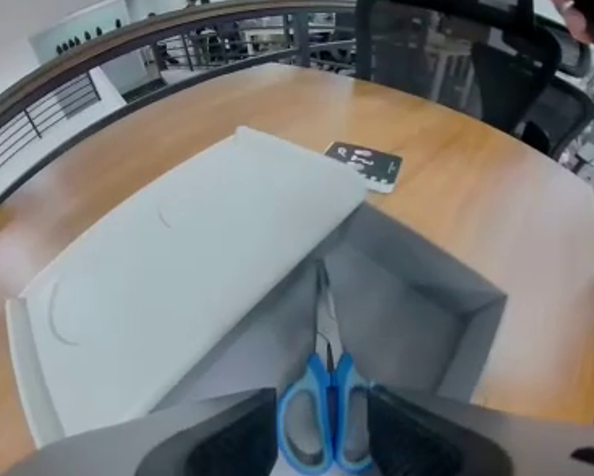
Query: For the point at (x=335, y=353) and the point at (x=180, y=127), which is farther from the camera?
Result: The point at (x=180, y=127)
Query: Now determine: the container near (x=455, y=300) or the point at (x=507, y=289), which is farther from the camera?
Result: The point at (x=507, y=289)
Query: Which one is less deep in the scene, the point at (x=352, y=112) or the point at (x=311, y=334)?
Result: The point at (x=311, y=334)
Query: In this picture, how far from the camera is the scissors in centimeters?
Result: 15.2 cm
